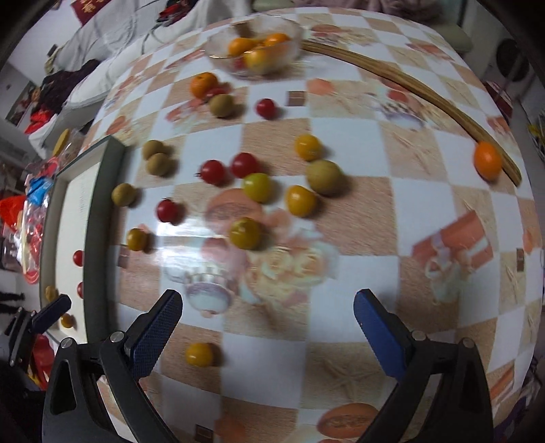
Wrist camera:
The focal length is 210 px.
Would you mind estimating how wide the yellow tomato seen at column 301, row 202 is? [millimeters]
Roughly 23mm.
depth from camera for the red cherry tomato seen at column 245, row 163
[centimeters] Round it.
That's 15cm.
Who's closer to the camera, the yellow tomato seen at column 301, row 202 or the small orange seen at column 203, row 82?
Looks like the yellow tomato.
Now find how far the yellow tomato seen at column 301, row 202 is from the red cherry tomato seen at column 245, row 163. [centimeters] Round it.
5cm
